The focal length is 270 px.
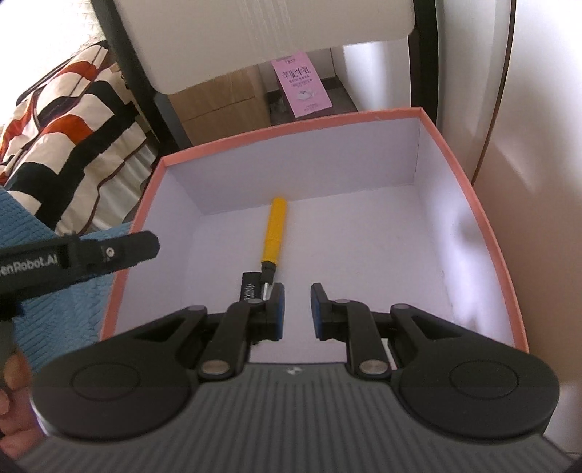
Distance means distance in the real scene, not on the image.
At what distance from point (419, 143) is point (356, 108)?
32.96 inches

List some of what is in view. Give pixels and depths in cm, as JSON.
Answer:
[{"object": "pink carton", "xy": [302, 87], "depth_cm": 100.8}]

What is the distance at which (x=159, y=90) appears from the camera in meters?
0.251

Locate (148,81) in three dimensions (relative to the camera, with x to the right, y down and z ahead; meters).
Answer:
(-0.167, -0.164, 0.239)

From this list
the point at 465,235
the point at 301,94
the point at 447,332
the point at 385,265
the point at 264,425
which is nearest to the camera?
the point at 264,425

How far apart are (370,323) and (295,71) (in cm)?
116.2

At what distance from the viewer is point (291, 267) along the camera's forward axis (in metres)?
0.300

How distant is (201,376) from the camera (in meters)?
0.052

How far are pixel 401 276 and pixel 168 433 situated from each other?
0.874ft

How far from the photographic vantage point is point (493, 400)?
36mm

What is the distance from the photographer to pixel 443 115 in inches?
11.35

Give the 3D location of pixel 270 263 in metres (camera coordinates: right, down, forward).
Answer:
(-0.028, 0.041, 0.291)

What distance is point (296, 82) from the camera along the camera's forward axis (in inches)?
39.81

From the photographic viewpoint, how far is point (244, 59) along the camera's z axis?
0.791 ft

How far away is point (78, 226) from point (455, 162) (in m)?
0.749

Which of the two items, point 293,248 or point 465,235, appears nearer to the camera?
point 465,235

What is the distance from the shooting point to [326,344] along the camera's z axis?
0.802 feet

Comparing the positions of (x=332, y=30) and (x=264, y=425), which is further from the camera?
(x=332, y=30)
